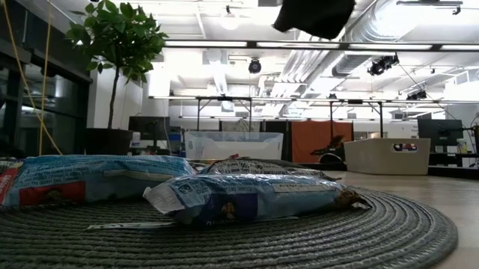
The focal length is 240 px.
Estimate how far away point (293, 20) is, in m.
0.162
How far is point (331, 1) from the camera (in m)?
0.172
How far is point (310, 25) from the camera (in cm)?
24.6
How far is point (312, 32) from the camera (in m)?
0.251
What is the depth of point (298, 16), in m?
0.163
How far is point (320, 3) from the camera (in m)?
0.170
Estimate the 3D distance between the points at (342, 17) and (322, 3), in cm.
6.1
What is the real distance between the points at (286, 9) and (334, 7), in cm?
4.3
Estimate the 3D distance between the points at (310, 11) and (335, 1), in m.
0.024
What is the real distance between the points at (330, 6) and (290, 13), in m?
0.033
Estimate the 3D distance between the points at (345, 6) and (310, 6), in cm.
4.3
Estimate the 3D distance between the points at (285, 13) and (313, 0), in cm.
2.5
